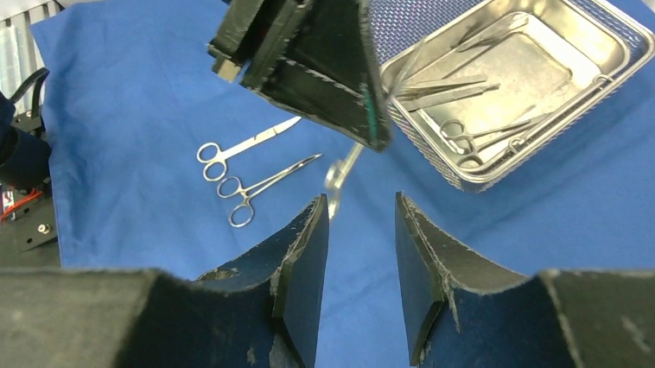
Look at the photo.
fingertip distance (the tray at (569, 47)) ... 0.410 m
the cloth at (614, 203) forward distance from tips along the approach axis ... 0.123 m
the cloth at (614, 203) L/R of the gripper ... right
